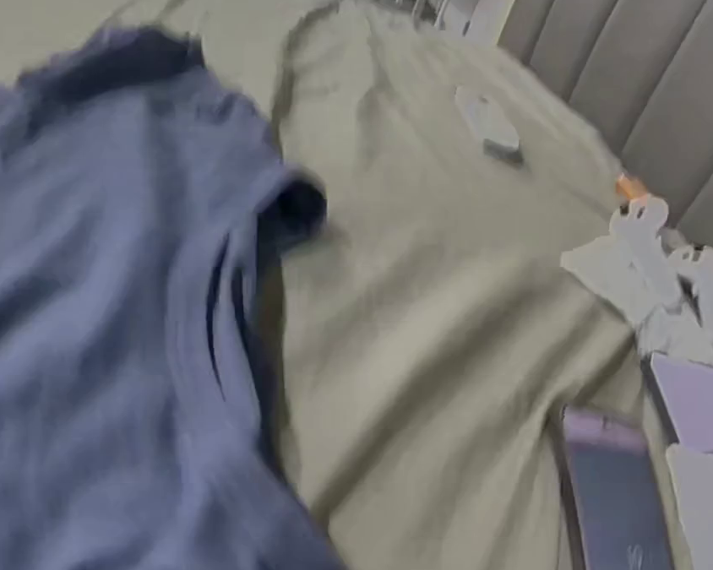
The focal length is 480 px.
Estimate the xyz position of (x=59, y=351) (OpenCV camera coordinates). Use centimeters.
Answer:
(-11.6, 2.3, 16.2)

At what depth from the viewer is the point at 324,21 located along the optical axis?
679 millimetres

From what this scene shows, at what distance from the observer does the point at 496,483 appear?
204mm

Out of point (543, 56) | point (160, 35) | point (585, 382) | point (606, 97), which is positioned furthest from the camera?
point (543, 56)

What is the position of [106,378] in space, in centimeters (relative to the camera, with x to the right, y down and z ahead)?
(-9.7, 3.5, 16.6)

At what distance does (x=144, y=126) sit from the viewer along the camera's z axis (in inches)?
11.06

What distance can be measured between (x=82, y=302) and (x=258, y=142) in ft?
0.552

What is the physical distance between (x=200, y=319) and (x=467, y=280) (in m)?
0.175

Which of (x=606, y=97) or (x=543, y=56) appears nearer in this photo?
(x=606, y=97)

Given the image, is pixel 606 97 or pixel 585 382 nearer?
pixel 585 382

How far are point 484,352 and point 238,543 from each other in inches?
6.79

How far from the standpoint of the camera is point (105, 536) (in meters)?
0.126

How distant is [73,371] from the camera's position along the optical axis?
0.161 m

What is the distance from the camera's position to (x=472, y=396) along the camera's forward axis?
0.775 feet

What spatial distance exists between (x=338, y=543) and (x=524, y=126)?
57.0 cm

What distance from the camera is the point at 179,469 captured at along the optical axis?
0.501 feet

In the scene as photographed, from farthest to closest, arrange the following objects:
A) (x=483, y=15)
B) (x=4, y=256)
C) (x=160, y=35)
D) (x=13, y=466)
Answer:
(x=483, y=15), (x=160, y=35), (x=4, y=256), (x=13, y=466)

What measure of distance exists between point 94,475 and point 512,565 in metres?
0.175

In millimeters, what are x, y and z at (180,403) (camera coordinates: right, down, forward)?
(-67, 44, 170)

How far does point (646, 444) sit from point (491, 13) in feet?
10.573

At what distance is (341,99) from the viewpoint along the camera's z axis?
1.463 feet

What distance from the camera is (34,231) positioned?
208 mm
